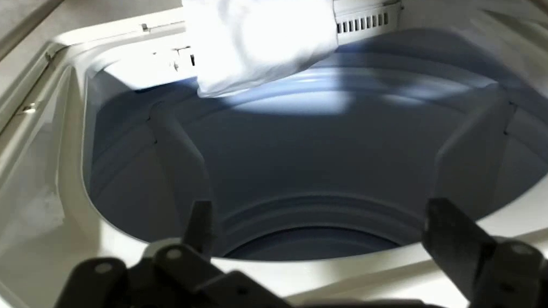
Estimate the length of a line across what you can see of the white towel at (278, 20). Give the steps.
True size ≈ 19.8 cm
Edges: (187, 35), (334, 11)
Size in the image = √((334 − 187)² + (35 − 11)²) = 149 px
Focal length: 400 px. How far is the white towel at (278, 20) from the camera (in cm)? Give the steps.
Distance from the camera = focal length × true size / size in the image = 400 × 19.8 / 149 = 53.2 cm
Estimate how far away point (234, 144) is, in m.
0.818
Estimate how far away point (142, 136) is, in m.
0.715
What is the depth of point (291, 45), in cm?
54.2
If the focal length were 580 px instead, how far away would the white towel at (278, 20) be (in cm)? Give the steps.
Distance from the camera = focal length × true size / size in the image = 580 × 19.8 / 149 = 77.1 cm
